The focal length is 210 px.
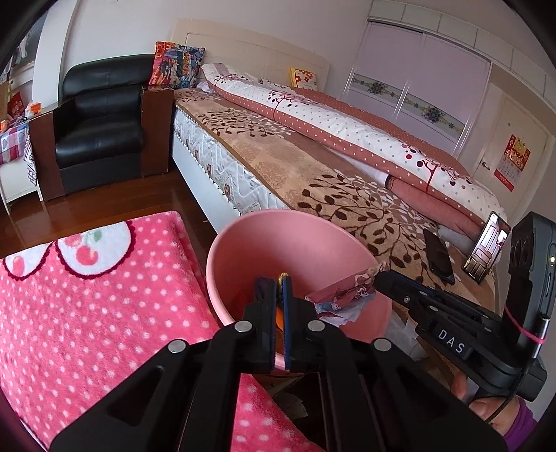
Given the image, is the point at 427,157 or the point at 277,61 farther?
the point at 277,61

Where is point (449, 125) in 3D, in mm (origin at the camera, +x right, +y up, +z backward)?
(1913, 1174, -1610)

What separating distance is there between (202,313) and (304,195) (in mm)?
308

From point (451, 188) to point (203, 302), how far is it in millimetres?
529

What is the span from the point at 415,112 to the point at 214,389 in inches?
111.86

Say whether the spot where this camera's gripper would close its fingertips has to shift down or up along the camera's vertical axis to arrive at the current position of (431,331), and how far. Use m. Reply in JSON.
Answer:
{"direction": "down", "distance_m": 0.029}

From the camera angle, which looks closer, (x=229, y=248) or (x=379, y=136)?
(x=229, y=248)

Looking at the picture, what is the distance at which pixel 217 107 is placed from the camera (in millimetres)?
815

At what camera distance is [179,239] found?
0.825 ft

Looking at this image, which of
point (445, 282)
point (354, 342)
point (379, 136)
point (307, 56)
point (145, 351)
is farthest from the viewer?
point (307, 56)

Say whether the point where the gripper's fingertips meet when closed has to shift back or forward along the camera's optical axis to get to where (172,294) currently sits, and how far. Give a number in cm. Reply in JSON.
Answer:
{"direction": "forward", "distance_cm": 6.0}

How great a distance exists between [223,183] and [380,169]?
0.47m

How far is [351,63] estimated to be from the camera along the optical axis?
2.10 meters

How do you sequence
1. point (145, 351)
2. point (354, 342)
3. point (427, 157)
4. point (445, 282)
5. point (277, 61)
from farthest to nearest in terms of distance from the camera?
1. point (277, 61)
2. point (427, 157)
3. point (445, 282)
4. point (145, 351)
5. point (354, 342)

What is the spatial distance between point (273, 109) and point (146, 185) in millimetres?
842

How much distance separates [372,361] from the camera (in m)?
0.06

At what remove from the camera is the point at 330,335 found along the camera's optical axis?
73 mm

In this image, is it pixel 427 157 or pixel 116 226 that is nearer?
pixel 116 226

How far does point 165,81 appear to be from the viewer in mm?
1037

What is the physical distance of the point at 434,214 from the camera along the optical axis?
43.2 centimetres

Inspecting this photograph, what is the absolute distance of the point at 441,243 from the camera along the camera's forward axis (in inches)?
15.43

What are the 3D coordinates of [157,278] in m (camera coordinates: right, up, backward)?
(-0.131, -0.052, -0.199)

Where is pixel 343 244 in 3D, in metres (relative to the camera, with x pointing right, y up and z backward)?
(0.093, -0.021, -0.300)

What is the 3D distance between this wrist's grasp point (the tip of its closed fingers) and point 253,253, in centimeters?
15.7

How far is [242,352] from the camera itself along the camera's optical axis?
0.07 m

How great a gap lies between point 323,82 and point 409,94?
1.08 m

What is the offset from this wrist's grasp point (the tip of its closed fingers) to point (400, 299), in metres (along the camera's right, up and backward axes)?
(0.089, -0.016, -0.003)
